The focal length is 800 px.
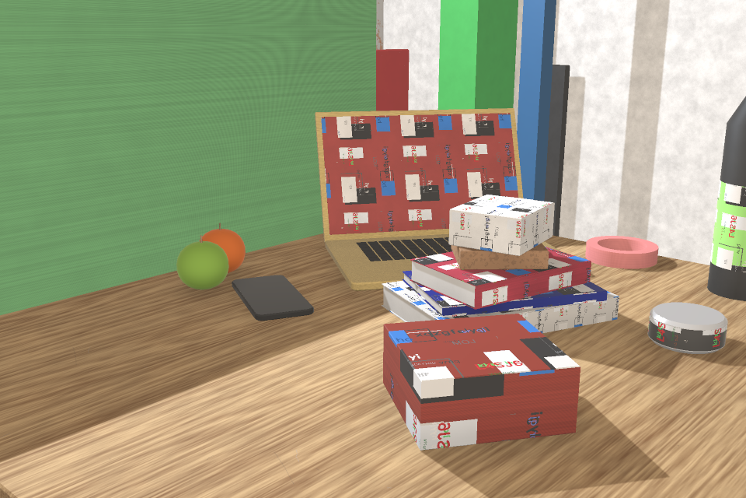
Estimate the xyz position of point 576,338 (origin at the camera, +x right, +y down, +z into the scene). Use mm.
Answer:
(241, 106, 949)

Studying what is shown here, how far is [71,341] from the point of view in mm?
934

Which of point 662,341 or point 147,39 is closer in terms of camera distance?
point 662,341

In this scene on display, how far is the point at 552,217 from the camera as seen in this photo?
3.352ft

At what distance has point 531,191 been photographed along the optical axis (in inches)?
121.39

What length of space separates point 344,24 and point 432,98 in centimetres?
276.0

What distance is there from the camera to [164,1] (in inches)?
49.25

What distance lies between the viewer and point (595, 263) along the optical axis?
1250mm

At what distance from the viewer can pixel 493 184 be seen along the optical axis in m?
1.408

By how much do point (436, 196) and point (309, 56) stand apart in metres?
0.371

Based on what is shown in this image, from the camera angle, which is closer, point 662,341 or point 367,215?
point 662,341

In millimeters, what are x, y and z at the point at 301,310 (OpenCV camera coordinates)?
(-91, 79, 1017)

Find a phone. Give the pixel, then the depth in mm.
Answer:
(271, 297), 1064 mm

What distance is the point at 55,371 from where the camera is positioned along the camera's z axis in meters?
0.854

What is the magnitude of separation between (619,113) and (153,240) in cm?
272.1

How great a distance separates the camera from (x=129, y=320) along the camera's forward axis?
1.004 meters

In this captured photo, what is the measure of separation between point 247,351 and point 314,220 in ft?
2.289

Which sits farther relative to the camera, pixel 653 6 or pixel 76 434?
pixel 653 6
